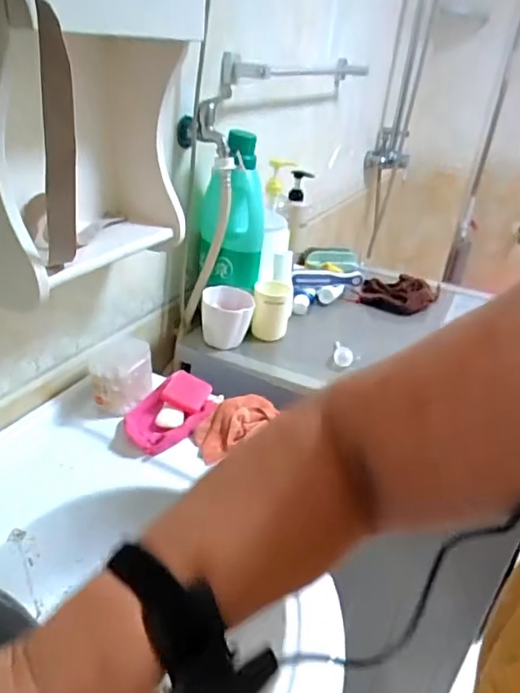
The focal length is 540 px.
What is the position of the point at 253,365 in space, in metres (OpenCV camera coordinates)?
(-0.011, 0.032, 0.891)

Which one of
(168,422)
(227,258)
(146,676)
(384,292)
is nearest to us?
(146,676)

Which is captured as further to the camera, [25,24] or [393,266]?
[393,266]

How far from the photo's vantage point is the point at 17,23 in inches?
16.86

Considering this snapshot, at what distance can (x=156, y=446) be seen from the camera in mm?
712

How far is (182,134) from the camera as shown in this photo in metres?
0.85

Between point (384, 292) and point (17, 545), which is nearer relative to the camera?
point (17, 545)

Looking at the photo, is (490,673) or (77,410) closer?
(490,673)

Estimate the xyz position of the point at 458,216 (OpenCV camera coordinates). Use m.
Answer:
(0.848, -0.556, 2.311)

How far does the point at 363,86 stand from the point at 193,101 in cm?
82.4

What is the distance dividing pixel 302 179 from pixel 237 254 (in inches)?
13.99

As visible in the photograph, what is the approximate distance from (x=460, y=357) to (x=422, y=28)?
5.672 feet

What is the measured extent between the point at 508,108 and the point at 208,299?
1.90m

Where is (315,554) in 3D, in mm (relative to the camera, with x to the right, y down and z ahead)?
(32, 121, 314)

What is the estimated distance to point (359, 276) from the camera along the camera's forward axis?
1.20 meters

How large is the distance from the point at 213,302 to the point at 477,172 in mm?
1787

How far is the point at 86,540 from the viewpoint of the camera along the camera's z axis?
67.1cm

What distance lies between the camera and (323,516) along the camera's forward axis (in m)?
0.30

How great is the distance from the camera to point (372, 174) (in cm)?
171.2

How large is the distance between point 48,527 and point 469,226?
2.23 metres

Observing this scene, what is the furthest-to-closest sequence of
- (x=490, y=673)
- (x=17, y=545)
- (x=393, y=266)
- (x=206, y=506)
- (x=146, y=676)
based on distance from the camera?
(x=393, y=266) > (x=17, y=545) > (x=206, y=506) > (x=146, y=676) > (x=490, y=673)

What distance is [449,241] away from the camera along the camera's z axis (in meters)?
2.34

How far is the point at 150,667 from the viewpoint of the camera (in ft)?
0.89
